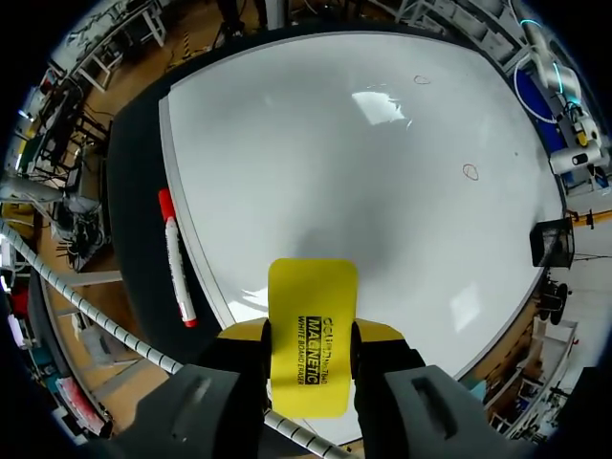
[request] How far into the scene is the yellow eraser at pixel (313, 288), counting from the camera? Answer in centimeters.
[reply] Maybe 9.6 cm.
[request] Please tell me the depth of the red marker at pixel (177, 263) as seen from the camera. Answer in centimeters.
[reply] The red marker at pixel (177, 263) sits about 17.2 cm away.
[request] If you stretched a string from the red marker at pixel (177, 263) straight to the spot at (413, 262), how long would it be? Answer in centimeters.
[reply] My estimate is 24.3 cm.
[request] How much is the distance from the spot at (338, 303) to the yellow eraser at pixel (313, 288)? Answer in centimeters.
[reply] 1.5 cm or so.
